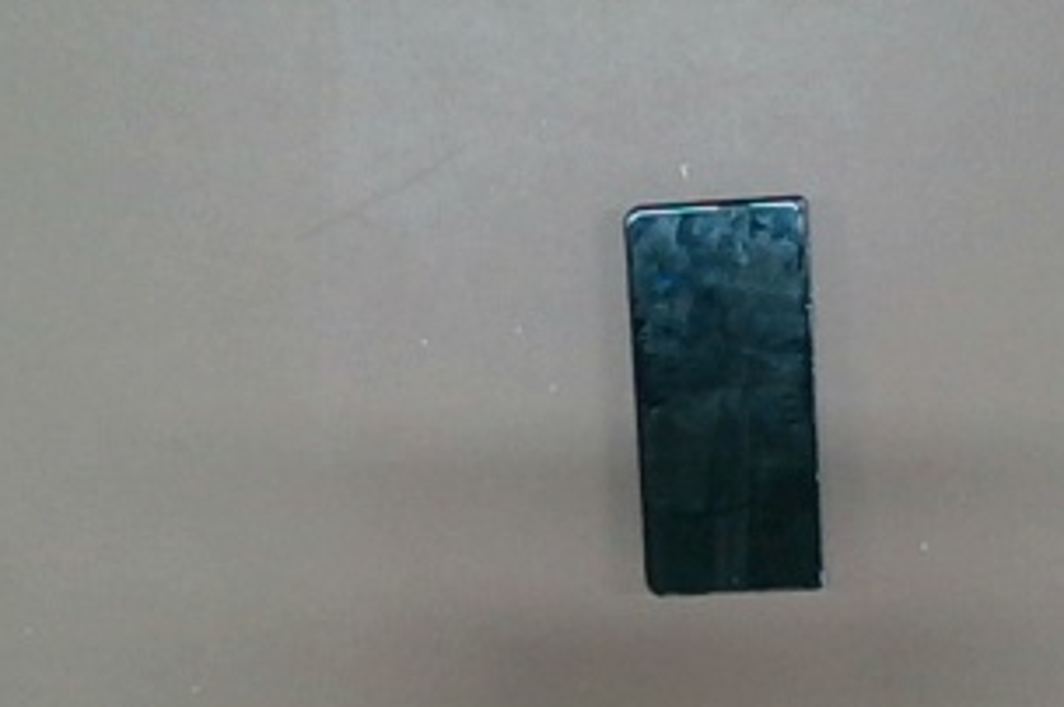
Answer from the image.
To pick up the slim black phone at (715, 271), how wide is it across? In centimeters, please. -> About 7.0 centimeters across.
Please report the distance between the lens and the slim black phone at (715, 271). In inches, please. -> About 20.9 inches.
